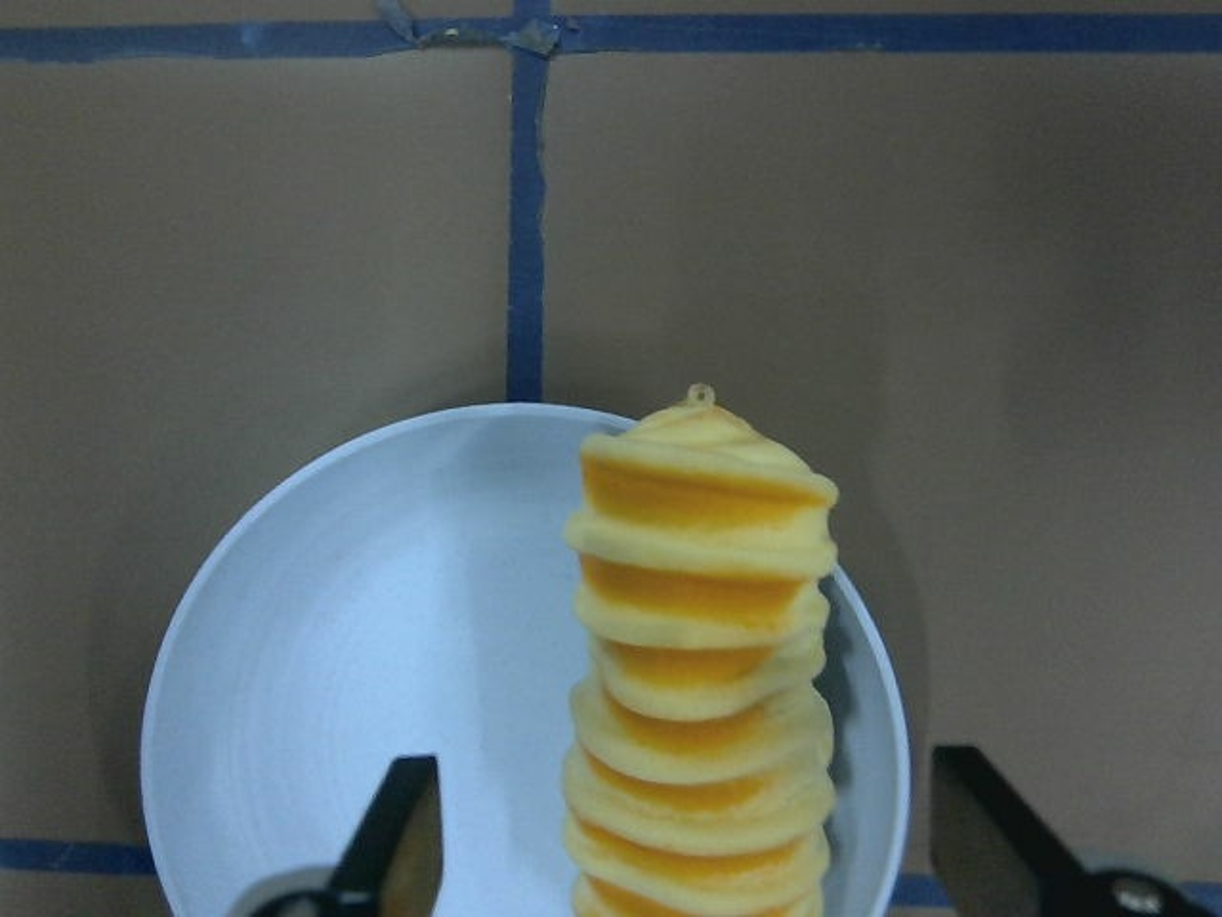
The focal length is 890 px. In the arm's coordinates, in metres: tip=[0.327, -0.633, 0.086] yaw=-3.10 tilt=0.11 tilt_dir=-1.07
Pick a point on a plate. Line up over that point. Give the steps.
Plate: pixel (379, 616)
Spot straight below the gripper: (677, 713)
Offset right in the image ≈ -0.085 m
Offset up in the image ≈ 0.014 m
Image right, in the arm's axes = (cos(yaw), sin(yaw)) = (cos(-3.10), sin(-3.10)) = (-0.999, -0.042)
Image up, in the arm's axes = (-sin(yaw), cos(yaw)) = (0.042, -0.999)
Move = offset right * image right + offset up * image up = -0.085 * (-0.999, -0.042) + 0.014 * (0.042, -0.999) = (0.086, -0.010) m
Target = tip + move = (0.327, -0.633) + (0.086, -0.010) = (0.413, -0.643) m
Length of the move = sqrt(0.086^2 + (-0.010)^2) = 0.087 m
Already lined up (within 0.02 m)? 0.087 >= 0.02, so no
